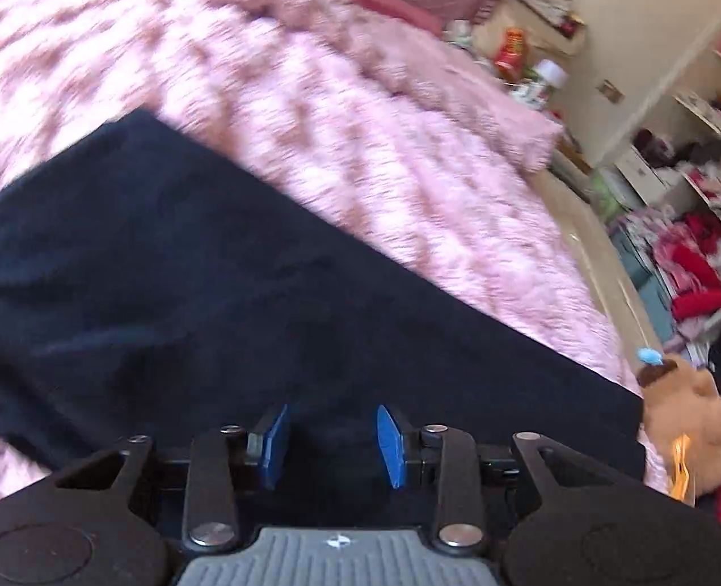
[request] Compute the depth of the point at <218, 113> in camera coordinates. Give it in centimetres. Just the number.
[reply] 30
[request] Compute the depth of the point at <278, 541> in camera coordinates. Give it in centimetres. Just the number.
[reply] 6
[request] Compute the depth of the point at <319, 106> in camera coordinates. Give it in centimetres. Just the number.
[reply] 42
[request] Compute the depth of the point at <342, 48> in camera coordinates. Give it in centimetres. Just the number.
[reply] 58
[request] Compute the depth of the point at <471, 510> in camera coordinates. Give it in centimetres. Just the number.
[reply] 7
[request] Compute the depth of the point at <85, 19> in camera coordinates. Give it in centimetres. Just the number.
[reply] 33
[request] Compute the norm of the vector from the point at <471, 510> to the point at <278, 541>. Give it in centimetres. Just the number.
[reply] 3
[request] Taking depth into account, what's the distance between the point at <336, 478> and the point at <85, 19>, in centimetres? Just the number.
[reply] 52
